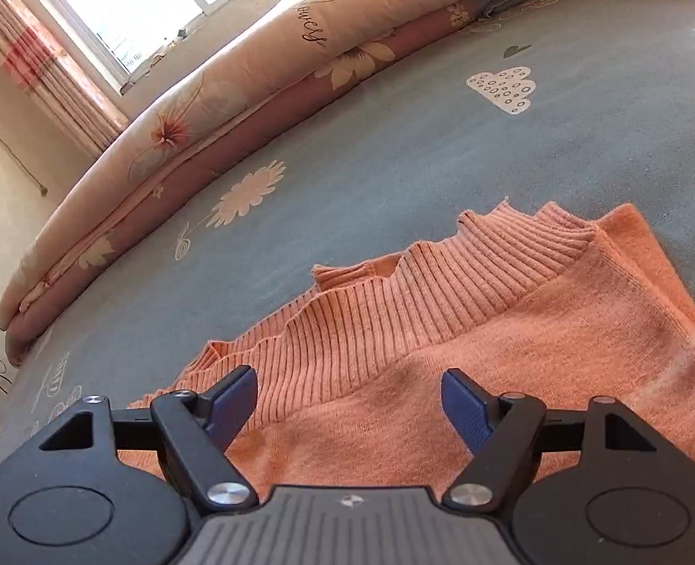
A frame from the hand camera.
1. closest to cam between the spot at (295, 108) and the spot at (19, 278)?
The spot at (295, 108).
2. Distance of the spot at (224, 97) relative to the spot at (509, 411)?
0.712 m.
3. Please compute the straight-line distance between the spot at (295, 108) and the spot at (512, 344).
0.640 m.
4. Depth of the spot at (509, 411) from the viewer?
0.087 m.
5. what is distance of the spot at (512, 344) to the camera
0.178 m.
6. Distance of the spot at (373, 48) relative to the spot at (19, 278)?
1.118 m.
7. From the camera's point of view, which is nearer: the spot at (373, 48) or the spot at (429, 416)?
The spot at (429, 416).
8. How far is the spot at (224, 97) from where the picture was taken?
0.650 m.
